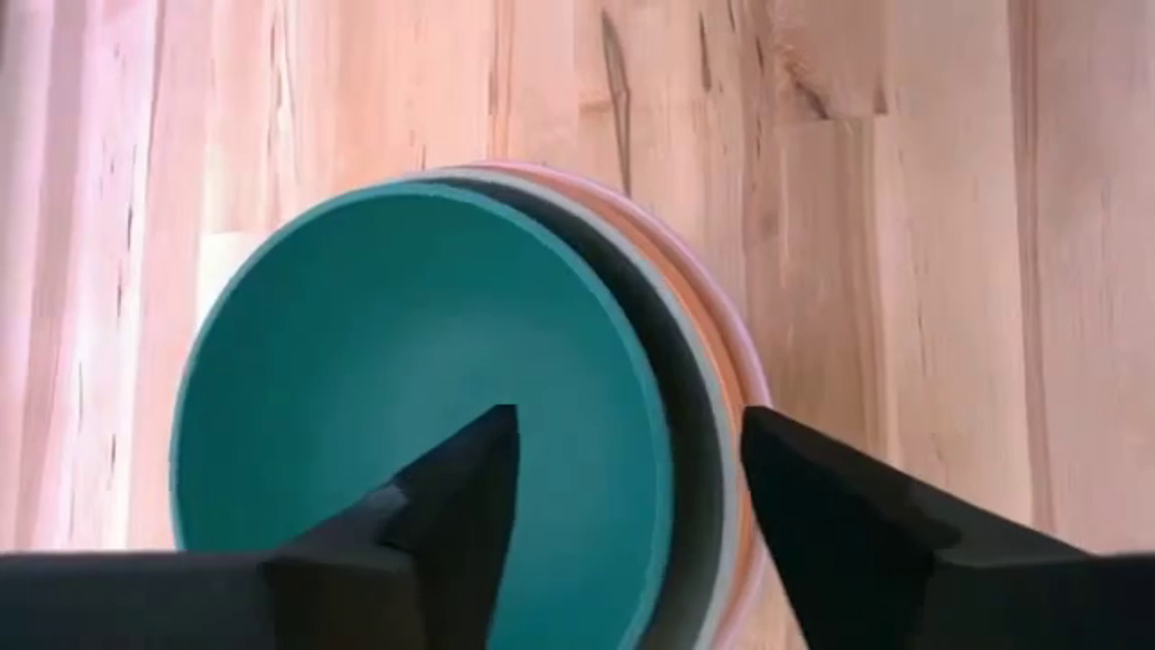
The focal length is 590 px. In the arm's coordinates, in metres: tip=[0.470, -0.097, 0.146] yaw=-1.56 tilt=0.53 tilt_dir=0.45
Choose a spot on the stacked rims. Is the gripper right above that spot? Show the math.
Stacked rims: pixel (724, 378)
Where the gripper would land: (650, 428)
Error right in the image ≈ 0.016 m
Error up in the image ≈ 0.012 m
Image right, in the arm's axes = (cos(yaw), sin(yaw)) = (cos(-1.56), sin(-1.56)) = (0.011, -1.000)
Image up, in the arm's axes = (-sin(yaw), cos(yaw)) = (1.000, 0.011)
Move = error right × image right + error up × image up = 0.016 × (0.011, -1.000) + 0.012 × (1.000, 0.011) = (0.012, -0.016) m
New position = tip + move = (0.470, -0.097) + (0.012, -0.016) = (0.482, -0.113) m
Distance to move = √(0.012² + (-0.016)²) = 0.02000 m
Lined up (within 0.02 m)? 0.02000 ≥ 0.02, so no
